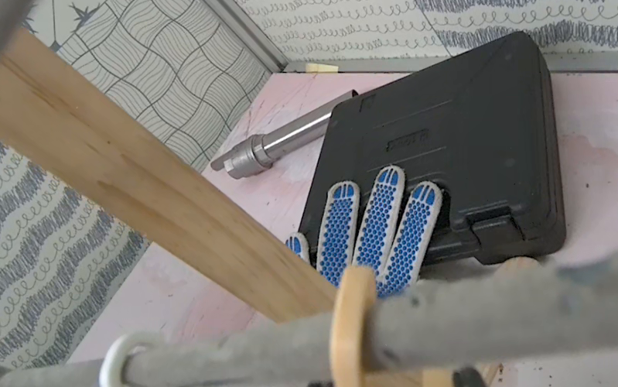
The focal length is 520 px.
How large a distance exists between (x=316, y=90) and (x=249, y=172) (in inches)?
5.84

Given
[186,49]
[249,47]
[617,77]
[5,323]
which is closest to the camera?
[617,77]

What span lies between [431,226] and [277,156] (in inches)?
13.42

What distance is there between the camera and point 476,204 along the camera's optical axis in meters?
0.367

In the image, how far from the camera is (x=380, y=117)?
1.642 feet

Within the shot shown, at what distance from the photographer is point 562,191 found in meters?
0.397

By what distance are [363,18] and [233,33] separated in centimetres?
30.3

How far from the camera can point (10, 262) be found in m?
0.771

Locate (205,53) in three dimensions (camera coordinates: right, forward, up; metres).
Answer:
(-0.165, 0.862, 0.218)

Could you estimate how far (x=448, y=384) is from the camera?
8.5cm

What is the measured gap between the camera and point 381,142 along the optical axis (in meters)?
0.479

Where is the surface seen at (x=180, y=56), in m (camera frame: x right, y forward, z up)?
(-0.198, 0.841, 0.207)

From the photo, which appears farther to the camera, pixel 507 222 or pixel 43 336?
pixel 43 336

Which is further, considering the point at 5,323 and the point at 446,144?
the point at 5,323

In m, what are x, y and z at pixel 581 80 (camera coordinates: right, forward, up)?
(0.251, 0.438, 0.097)

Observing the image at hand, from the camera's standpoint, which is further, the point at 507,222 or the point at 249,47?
the point at 249,47

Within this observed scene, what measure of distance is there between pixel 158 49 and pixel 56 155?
0.694 meters

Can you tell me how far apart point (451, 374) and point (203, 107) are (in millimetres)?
824

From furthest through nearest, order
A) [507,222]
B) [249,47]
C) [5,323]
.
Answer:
1. [249,47]
2. [5,323]
3. [507,222]

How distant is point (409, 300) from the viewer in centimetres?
7.4

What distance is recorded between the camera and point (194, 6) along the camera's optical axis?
2.749 ft

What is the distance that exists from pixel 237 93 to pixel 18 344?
443mm

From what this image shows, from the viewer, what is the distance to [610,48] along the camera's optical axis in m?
0.445
